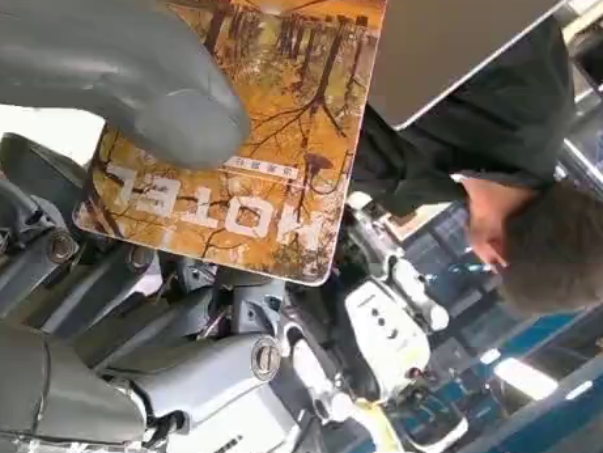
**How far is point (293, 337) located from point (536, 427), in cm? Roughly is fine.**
It comes to 259 centimeters.

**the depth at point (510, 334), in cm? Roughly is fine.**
About 497 centimeters from the camera.

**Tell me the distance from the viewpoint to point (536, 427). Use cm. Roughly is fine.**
389 centimeters.

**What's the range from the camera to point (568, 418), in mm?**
Around 3899 millimeters.

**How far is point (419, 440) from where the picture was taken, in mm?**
Roughly 2083 millimeters from the viewpoint.

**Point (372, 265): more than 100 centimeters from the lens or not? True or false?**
True

